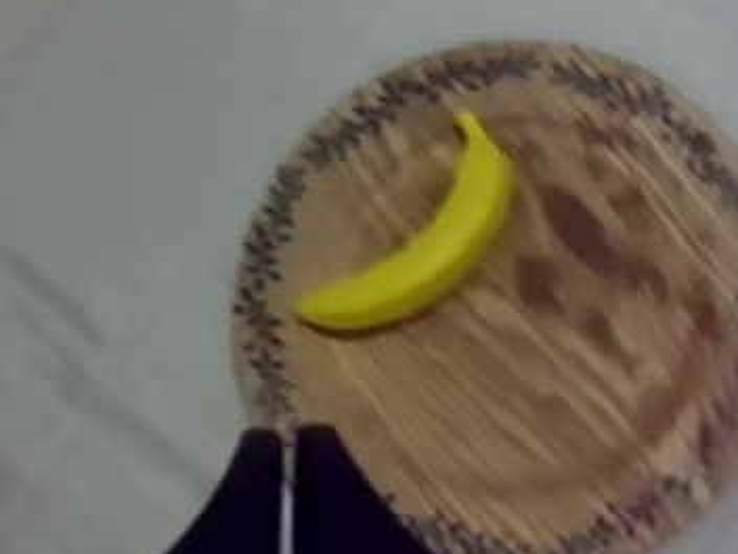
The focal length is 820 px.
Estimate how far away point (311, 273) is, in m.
0.499
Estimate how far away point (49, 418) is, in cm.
52.5
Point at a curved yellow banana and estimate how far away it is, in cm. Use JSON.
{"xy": [414, 252], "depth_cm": 46.5}
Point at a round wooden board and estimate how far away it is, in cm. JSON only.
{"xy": [573, 368], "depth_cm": 43.2}
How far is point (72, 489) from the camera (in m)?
0.504
